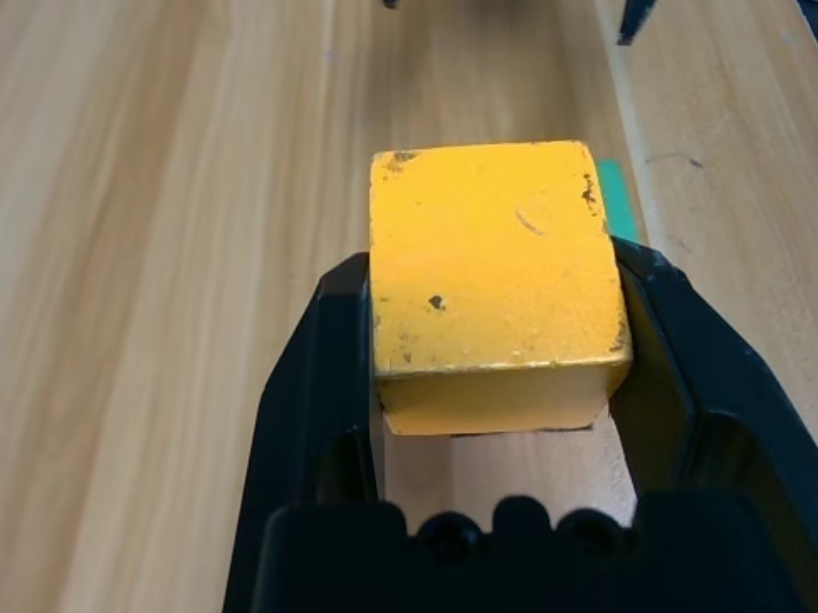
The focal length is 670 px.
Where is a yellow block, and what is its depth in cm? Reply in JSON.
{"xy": [492, 282], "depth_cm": 10.7}
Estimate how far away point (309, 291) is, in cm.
27.4
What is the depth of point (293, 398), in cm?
8.7
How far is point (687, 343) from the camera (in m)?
0.089
